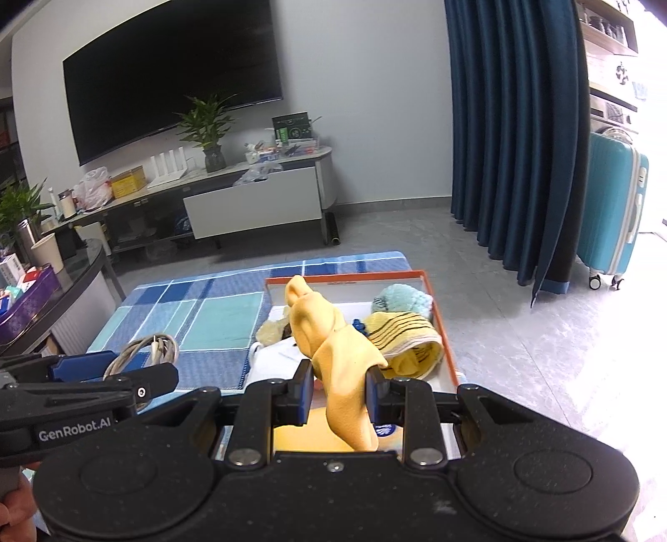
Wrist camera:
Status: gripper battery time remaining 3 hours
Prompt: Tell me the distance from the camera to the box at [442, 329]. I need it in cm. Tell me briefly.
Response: Approximately 30.8 cm.

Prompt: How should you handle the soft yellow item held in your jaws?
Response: grip gently and lower it slowly

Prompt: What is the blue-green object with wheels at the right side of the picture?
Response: a suitcase

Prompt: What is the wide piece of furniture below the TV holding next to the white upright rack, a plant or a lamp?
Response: a plant

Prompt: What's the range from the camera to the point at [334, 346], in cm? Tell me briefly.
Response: Close to 12.2 cm.

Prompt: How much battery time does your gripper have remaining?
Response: 3 hours

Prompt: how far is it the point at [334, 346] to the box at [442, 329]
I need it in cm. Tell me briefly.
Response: Somewhere around 21.6 cm.

